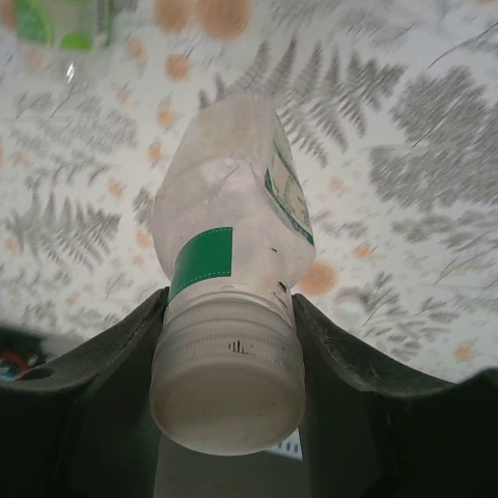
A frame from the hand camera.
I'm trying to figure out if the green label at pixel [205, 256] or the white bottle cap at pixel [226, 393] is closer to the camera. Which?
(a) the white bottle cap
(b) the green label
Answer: (a) the white bottle cap
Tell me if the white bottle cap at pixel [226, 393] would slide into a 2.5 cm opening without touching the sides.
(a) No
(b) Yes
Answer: (a) No
